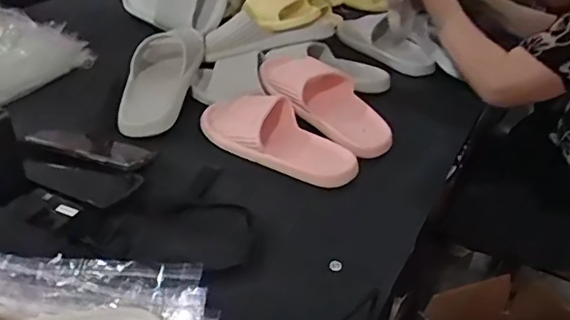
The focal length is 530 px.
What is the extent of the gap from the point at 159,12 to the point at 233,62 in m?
0.287

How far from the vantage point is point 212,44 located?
0.961 metres

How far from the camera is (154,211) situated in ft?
2.114

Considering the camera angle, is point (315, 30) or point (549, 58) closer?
point (549, 58)

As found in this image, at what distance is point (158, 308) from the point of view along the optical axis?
518 mm

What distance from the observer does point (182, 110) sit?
86.0 cm

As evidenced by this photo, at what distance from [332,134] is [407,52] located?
1.255 ft

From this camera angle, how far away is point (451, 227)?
110.7 cm

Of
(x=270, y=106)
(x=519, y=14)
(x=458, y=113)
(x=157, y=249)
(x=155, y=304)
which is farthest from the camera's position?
(x=519, y=14)

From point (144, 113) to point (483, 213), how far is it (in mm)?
683

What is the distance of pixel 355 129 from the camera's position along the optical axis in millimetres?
810

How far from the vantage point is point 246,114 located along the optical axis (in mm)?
789

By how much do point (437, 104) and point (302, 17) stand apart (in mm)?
324

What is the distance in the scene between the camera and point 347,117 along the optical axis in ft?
2.673

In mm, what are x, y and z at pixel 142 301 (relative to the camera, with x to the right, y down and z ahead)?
(-141, 140, 525)

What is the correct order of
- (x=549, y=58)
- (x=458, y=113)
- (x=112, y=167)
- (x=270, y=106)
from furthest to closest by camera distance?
(x=458, y=113)
(x=549, y=58)
(x=270, y=106)
(x=112, y=167)

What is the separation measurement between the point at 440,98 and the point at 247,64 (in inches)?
15.70

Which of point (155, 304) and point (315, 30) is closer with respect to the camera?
point (155, 304)

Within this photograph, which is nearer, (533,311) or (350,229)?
(350,229)

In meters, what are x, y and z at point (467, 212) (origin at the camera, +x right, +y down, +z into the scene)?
(0.366, 0.105, 1.063)

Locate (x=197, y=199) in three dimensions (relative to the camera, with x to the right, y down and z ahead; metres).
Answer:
(-0.110, 0.050, 0.665)

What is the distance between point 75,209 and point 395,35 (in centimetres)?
79.6

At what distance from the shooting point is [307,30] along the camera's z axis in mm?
1034
